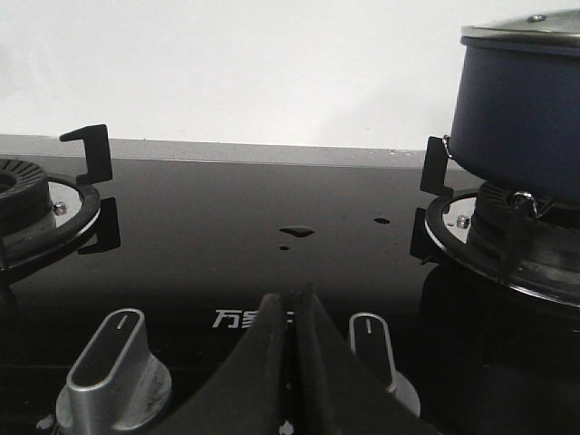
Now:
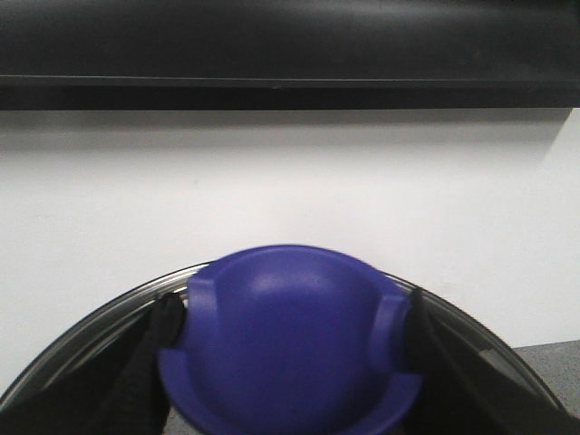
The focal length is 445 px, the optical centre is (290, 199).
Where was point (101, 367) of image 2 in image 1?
on the gripper
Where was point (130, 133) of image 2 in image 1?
out of view
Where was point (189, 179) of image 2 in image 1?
out of view
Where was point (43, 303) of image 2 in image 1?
[198, 45]
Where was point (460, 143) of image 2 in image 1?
out of view
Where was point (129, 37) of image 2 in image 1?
out of view
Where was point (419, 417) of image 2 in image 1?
on the gripper
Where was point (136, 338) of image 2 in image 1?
on the gripper
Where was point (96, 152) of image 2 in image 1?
out of view
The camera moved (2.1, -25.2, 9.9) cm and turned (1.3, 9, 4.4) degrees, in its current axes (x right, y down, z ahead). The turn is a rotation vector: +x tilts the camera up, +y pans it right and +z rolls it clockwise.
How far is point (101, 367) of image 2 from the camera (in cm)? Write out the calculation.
In image 1: it moves with the camera, so can't triangulate
Depth by eye ~ 7.5 cm
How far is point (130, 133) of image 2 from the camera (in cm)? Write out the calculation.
In image 1: out of view, so can't triangulate
Depth by eye ~ 37.0 cm
